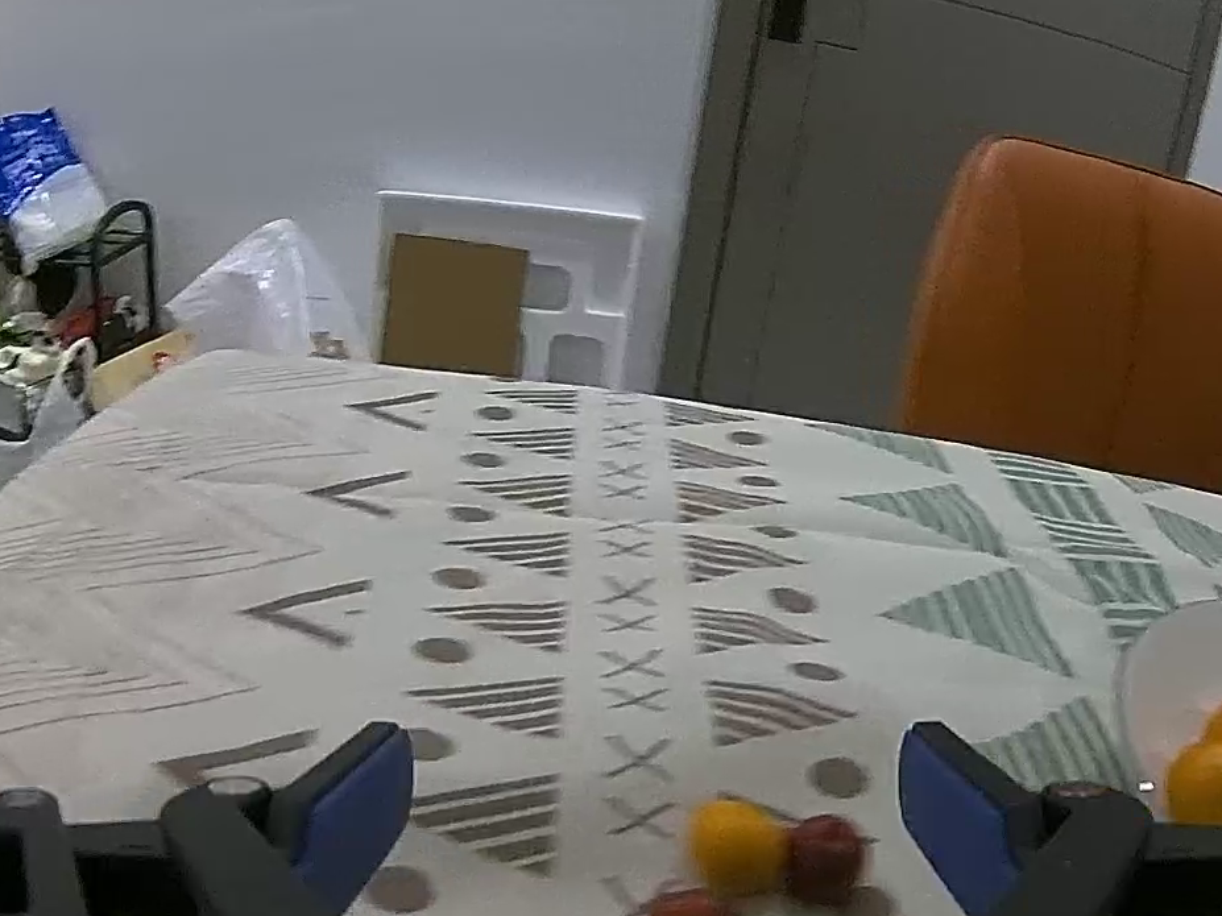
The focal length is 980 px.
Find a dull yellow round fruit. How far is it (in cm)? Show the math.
Pixel: (738, 848)
Edge pixels: (687, 846), (787, 846)
Apparent size = 787 - 687 = 100 px
Actual size ≈ 2.7 cm
Distance = focal length × actual size / apparent size = 980 × 2.7 / 100 = 26.5 cm
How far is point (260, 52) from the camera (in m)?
1.519
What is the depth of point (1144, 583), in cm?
42.2
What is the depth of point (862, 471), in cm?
48.3
